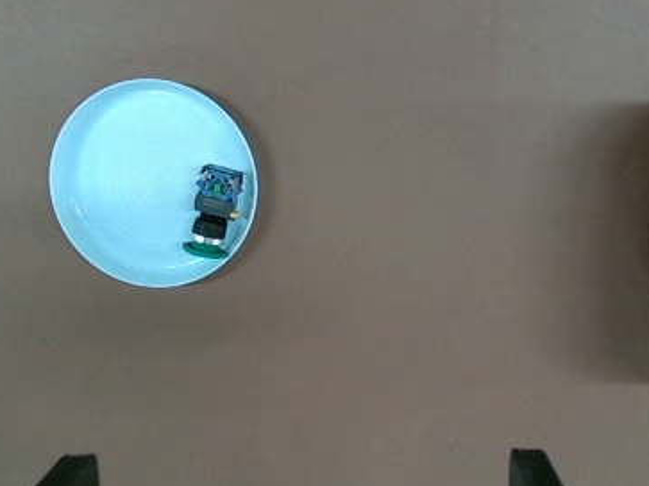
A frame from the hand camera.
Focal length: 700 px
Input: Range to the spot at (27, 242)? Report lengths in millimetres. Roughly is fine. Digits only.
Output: 646
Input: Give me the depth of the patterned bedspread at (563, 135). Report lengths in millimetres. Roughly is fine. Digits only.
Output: not in frame
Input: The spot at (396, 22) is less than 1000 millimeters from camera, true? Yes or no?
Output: yes
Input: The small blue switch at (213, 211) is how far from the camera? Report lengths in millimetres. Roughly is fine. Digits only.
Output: 594
